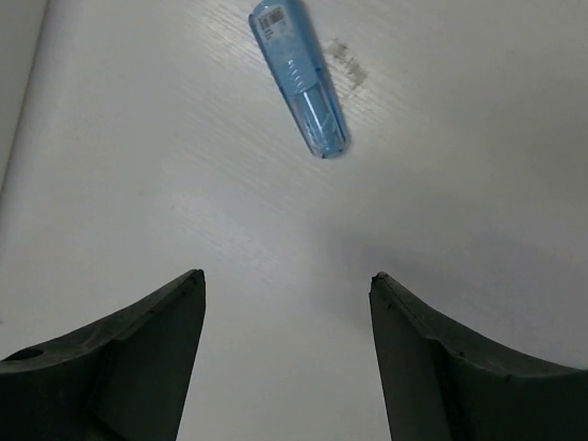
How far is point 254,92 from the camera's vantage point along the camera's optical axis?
0.233 meters

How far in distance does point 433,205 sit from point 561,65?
0.086 m

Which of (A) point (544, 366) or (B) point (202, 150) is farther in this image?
(B) point (202, 150)

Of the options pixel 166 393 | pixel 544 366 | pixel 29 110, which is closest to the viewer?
pixel 544 366

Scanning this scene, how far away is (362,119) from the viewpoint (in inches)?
8.67

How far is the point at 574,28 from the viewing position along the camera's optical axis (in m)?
0.184

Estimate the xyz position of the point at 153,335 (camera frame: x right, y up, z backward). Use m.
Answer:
(-0.033, -0.027, -0.100)

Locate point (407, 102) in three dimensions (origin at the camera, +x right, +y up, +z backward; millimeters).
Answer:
(58, 60, -212)

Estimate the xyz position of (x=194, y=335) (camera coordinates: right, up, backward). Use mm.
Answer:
(-32, -37, -135)

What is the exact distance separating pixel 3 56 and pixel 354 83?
0.676 ft

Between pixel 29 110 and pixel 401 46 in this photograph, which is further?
pixel 29 110

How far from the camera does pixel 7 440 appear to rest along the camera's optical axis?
0.185 feet

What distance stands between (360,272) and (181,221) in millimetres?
117

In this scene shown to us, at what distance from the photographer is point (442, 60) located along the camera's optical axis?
20.2 centimetres

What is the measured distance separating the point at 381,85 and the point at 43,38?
0.212 metres

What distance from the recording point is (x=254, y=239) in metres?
0.255

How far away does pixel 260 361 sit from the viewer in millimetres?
276

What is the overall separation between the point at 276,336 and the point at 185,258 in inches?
3.04

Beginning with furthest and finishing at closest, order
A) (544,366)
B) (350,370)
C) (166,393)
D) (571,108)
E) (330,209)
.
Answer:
(350,370) > (330,209) > (571,108) > (166,393) > (544,366)

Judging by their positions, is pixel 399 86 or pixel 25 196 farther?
pixel 25 196

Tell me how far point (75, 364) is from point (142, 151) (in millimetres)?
213

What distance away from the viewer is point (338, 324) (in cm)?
25.3

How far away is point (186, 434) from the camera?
0.311 meters
